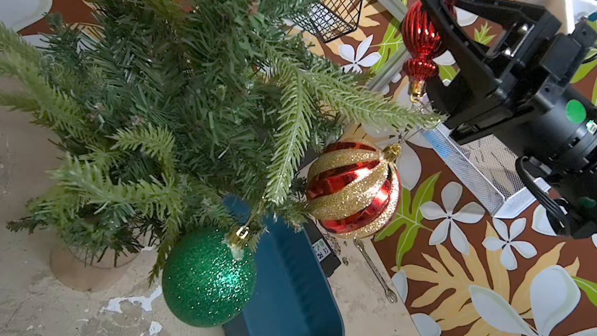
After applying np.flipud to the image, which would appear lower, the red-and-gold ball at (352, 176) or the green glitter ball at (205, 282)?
The red-and-gold ball.
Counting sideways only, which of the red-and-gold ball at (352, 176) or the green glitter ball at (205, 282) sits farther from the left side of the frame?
The red-and-gold ball.
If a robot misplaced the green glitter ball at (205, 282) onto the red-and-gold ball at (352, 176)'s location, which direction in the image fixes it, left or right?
Left.
